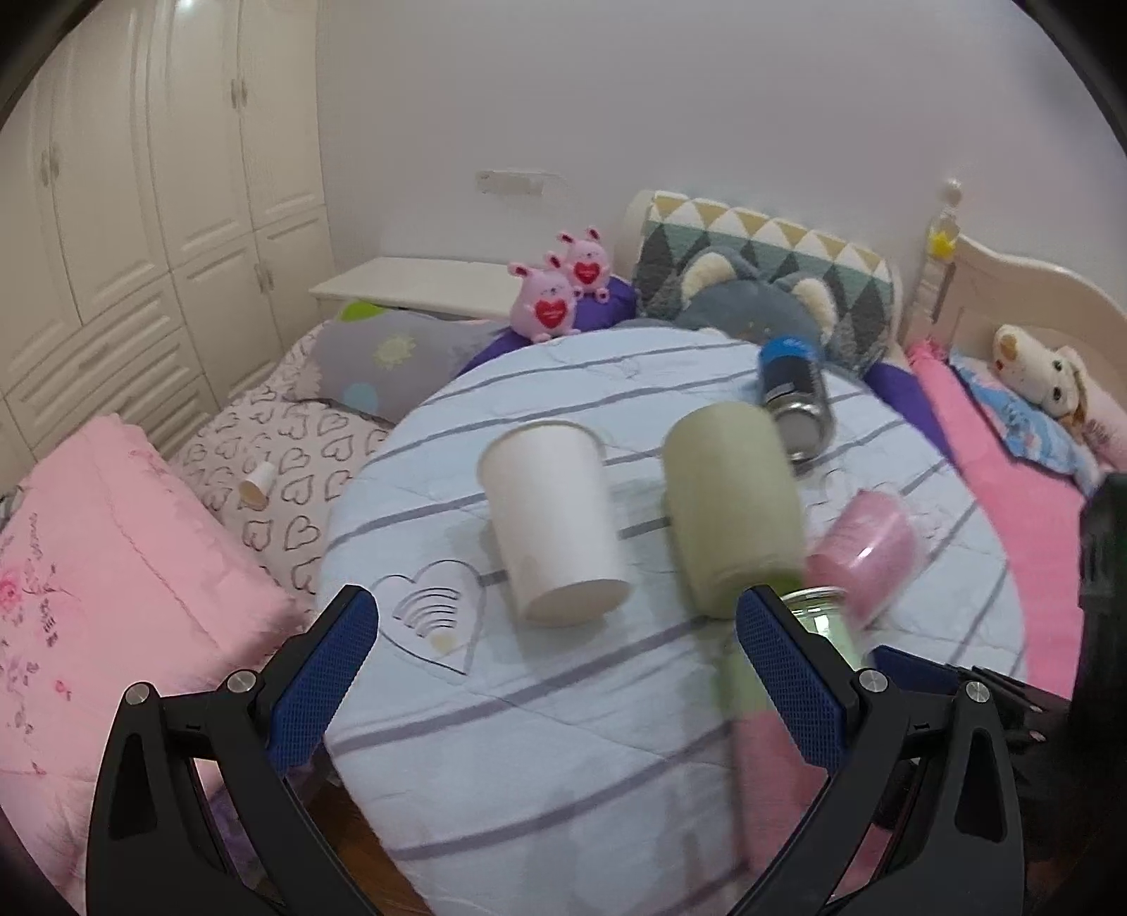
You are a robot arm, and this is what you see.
Operator: What's the overall length of the white paper cup seen at column 542, row 475 (millimeters)?
Robot: ~104 millimeters
Operator: Width across the white paper cup seen at column 542, row 475, please. Give it in millimeters.
Robot: ~59 millimeters
Operator: For this image, determine the depth of the pink patterned cup seen at column 870, row 552. Give it in millimeters.
Robot: ~184 millimeters
